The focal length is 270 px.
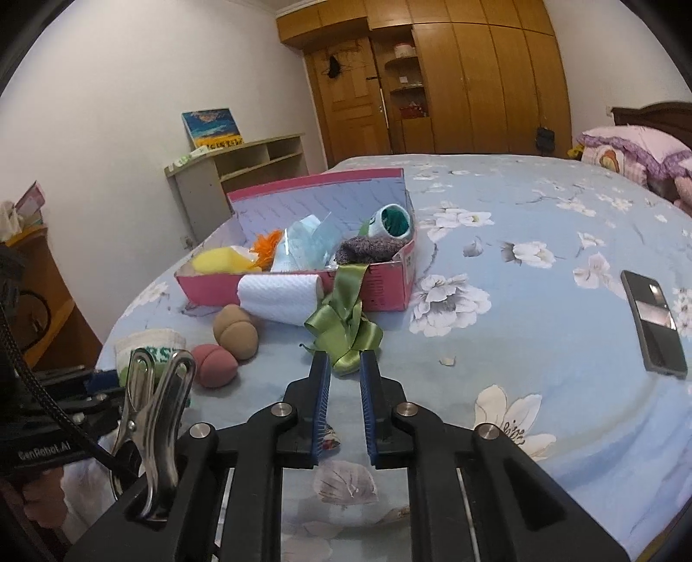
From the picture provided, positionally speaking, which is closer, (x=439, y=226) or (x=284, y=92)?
(x=439, y=226)

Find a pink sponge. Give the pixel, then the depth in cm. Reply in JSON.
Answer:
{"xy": [213, 365], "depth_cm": 18.5}

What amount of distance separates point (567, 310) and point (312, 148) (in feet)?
11.026

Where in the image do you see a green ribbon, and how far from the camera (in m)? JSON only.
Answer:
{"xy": [346, 329], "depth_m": 0.204}

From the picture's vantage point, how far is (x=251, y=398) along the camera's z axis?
0.609ft

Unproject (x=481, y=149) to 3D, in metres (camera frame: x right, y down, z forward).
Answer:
(1.386, -1.452, 2.214)

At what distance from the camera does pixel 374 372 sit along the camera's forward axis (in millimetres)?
103

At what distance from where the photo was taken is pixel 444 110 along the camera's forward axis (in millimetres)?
2107

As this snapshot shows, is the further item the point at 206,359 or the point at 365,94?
the point at 365,94

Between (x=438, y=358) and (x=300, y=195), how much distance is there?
287 mm

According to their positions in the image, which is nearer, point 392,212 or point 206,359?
point 206,359

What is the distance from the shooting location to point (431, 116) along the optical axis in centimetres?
219.5

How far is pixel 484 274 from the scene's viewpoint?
0.790ft

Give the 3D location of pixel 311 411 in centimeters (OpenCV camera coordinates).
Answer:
(-1.2, 3.9, 8.0)

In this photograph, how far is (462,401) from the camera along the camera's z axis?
0.150 m

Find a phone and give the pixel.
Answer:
(653, 324)

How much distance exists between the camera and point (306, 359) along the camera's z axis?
21.1cm

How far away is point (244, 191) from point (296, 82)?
10.375 ft

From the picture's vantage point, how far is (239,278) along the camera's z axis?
24.9cm

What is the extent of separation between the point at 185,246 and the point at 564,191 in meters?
1.851
